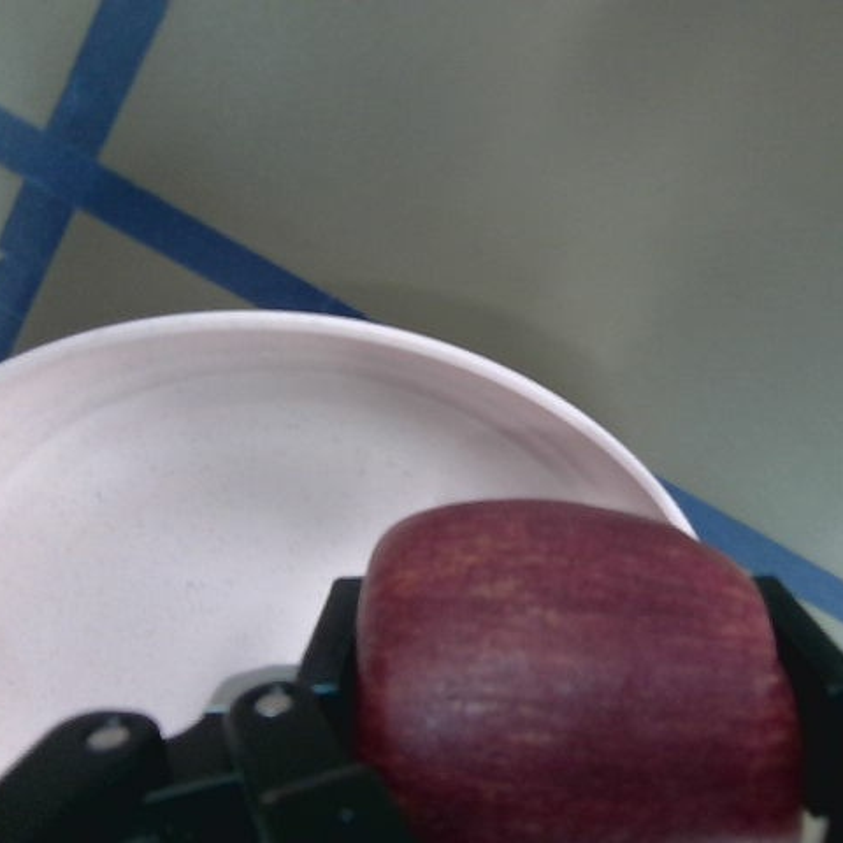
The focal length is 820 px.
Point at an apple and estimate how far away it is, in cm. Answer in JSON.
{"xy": [575, 684], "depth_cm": 11.3}
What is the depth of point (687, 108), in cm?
16.1
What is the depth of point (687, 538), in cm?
13.9
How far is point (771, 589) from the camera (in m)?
0.143
